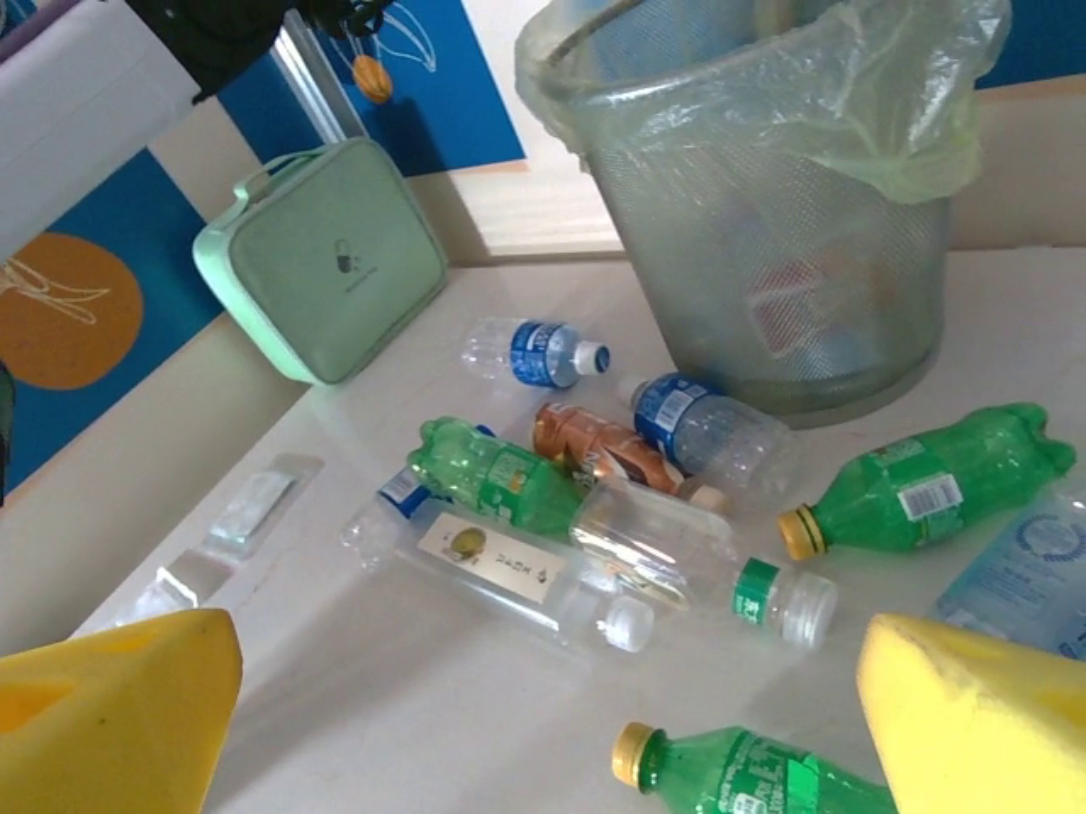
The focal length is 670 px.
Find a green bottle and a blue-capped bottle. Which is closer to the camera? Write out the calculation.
Green bottle: at (910, 492), depth ≈ 37.2 cm
Blue-capped bottle: at (540, 355), depth ≈ 62.0 cm
Comparison: 37.2 < 62.0
Answer: green bottle
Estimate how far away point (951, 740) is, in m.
0.075
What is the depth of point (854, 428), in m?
0.488
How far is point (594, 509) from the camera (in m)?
0.443
